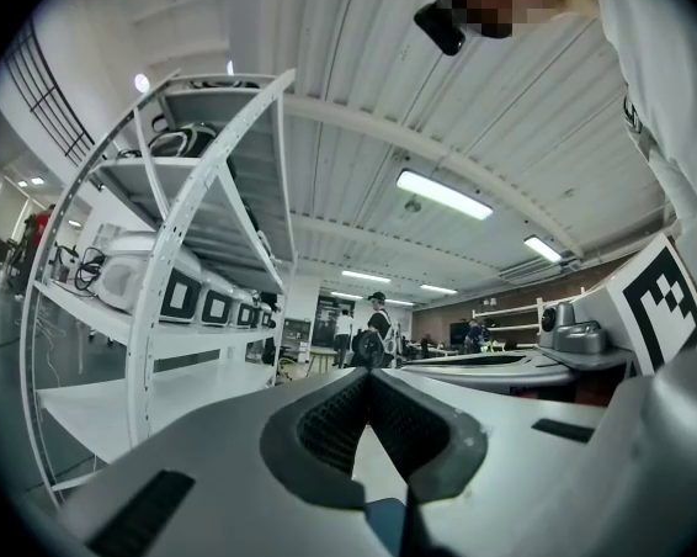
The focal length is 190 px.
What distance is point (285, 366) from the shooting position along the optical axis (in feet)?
12.106

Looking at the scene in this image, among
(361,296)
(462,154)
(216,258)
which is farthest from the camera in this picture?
(361,296)

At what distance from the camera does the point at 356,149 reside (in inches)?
68.70

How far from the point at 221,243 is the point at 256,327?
0.965m

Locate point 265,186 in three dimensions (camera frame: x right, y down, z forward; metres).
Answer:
(-0.506, -0.547, 1.013)

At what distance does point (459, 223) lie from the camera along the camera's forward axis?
8.451 ft

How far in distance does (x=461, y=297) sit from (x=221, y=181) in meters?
5.534

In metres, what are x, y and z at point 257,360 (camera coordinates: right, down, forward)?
(-1.809, 1.614, 3.366)

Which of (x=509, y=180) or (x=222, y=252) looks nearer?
(x=222, y=252)

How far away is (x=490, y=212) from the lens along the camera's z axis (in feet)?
5.580

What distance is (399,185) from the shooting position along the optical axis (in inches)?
66.09

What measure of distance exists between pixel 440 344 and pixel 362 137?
5.229 m

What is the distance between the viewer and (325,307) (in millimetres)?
5235

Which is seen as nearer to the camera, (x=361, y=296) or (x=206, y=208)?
(x=206, y=208)

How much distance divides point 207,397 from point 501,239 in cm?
419.2

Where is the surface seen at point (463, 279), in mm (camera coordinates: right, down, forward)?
(3064, 20, 4427)

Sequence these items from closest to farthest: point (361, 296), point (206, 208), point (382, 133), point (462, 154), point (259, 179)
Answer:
point (206, 208)
point (259, 179)
point (382, 133)
point (462, 154)
point (361, 296)

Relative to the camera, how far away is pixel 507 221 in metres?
2.198

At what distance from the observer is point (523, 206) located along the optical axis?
5.438 feet

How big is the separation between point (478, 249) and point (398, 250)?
163.7 cm

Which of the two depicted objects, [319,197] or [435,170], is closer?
[435,170]

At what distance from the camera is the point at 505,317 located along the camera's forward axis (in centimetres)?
369.8

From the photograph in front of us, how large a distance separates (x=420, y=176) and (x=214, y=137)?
1.627m
